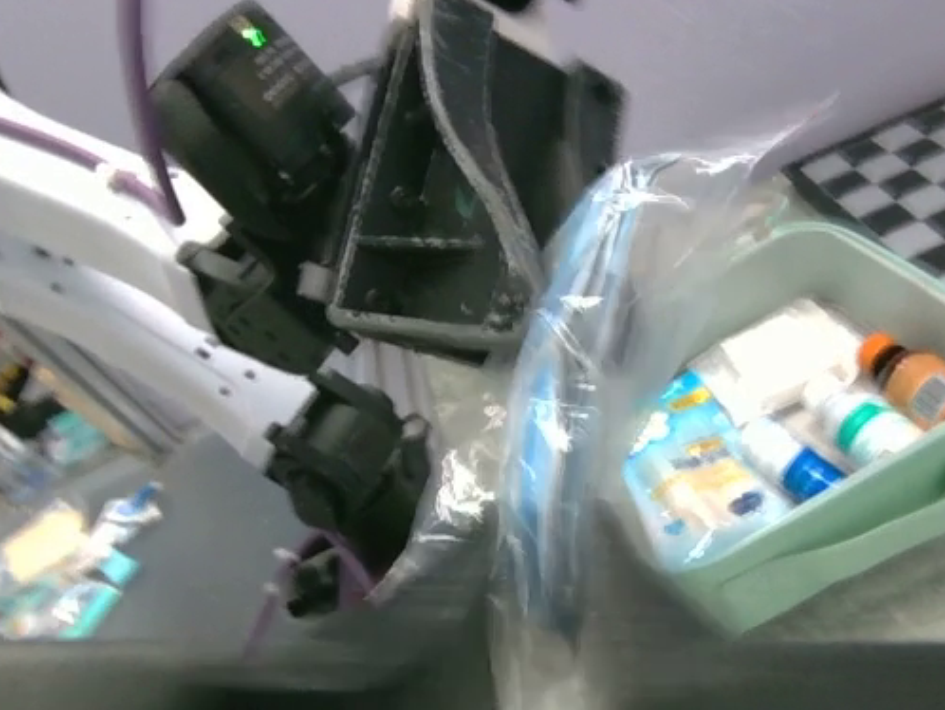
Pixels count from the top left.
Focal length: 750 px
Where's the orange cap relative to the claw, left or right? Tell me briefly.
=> From what I can see, right.
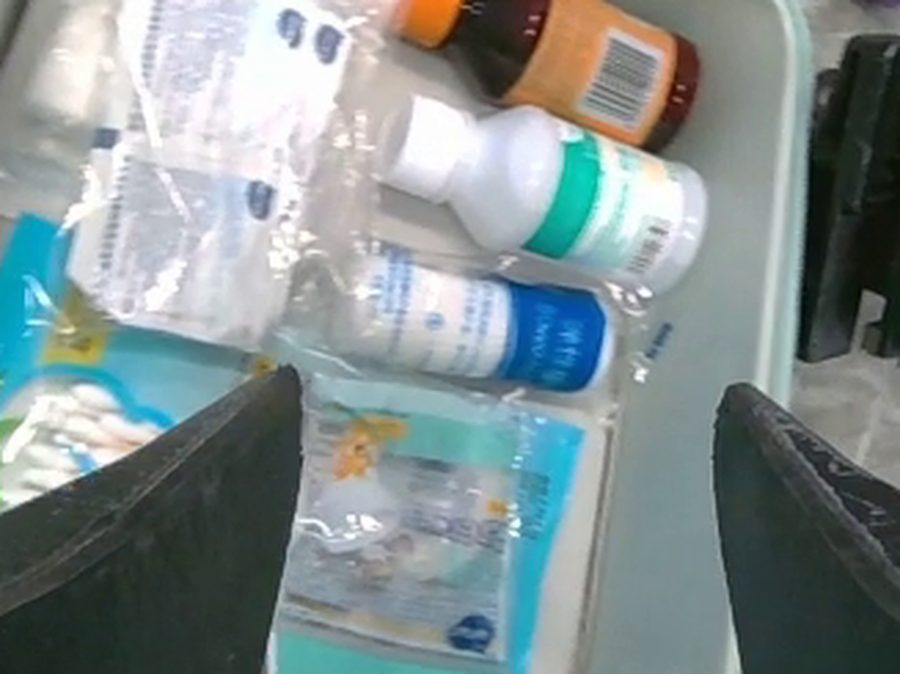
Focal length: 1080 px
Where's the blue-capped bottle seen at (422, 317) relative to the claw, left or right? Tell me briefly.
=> From what I can see, left.
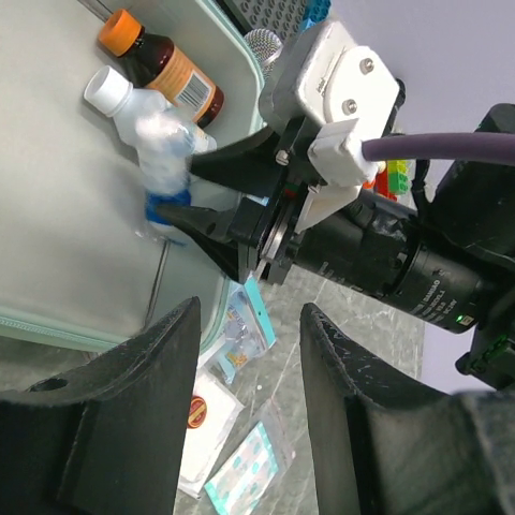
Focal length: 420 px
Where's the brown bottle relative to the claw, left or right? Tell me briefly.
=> From what I can see, left.
